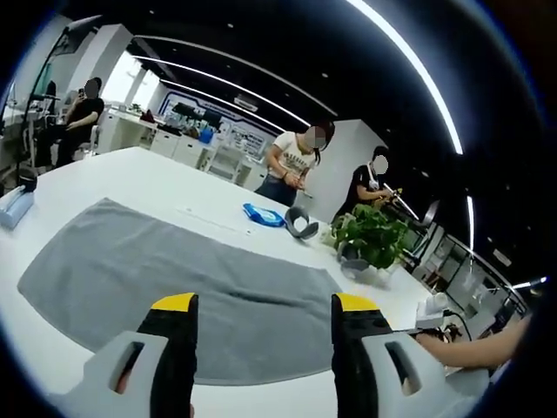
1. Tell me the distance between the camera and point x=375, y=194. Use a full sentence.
The camera depth at point x=375, y=194 is 1.52 meters.
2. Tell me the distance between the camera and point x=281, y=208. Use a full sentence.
The camera depth at point x=281, y=208 is 1.14 meters.
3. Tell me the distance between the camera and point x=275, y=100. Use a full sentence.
The camera depth at point x=275, y=100 is 4.60 meters.
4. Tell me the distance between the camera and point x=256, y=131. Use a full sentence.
The camera depth at point x=256, y=131 is 5.67 meters.
